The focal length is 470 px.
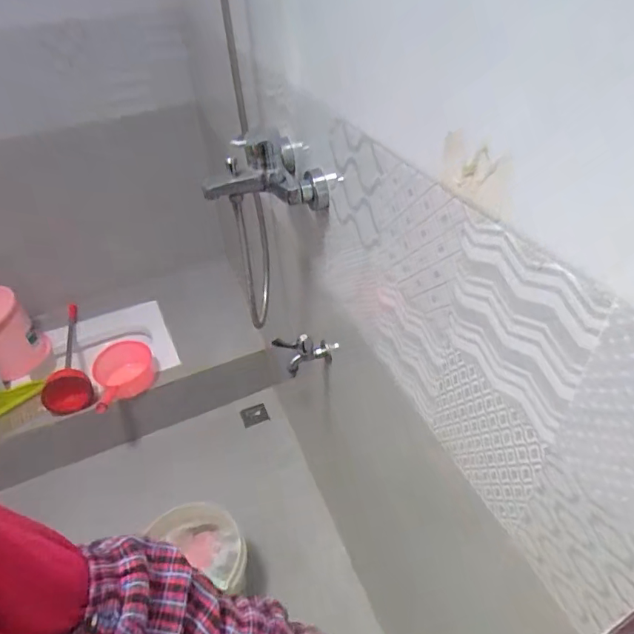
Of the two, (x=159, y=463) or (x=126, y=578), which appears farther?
(x=159, y=463)

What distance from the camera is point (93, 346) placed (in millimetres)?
1714

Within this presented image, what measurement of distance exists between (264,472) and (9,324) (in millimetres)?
961

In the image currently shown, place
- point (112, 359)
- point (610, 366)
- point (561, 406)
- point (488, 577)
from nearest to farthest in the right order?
point (610, 366) < point (561, 406) < point (488, 577) < point (112, 359)

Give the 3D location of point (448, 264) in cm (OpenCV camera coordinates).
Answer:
(12.6, -5.0, 45.3)

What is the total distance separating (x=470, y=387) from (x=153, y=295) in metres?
1.777

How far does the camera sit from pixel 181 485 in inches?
64.91

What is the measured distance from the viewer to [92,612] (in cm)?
29.7

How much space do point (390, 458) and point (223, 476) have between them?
592mm

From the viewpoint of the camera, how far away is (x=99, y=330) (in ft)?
5.797

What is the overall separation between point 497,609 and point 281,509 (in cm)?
72.2

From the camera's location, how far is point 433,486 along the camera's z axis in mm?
1553

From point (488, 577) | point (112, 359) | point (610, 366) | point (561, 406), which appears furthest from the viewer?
point (112, 359)

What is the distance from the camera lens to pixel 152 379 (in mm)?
1513

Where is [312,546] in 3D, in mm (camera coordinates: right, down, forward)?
(-16, 769, 1586)

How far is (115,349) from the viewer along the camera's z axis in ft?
5.352

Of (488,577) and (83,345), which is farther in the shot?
(83,345)

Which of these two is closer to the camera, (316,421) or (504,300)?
(504,300)

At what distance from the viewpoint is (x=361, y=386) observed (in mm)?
1626

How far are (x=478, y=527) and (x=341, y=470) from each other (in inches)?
18.40

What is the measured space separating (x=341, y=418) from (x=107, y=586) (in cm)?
137.7

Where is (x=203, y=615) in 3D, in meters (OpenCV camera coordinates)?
(-0.086, 0.225, 0.356)

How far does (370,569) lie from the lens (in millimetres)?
1527
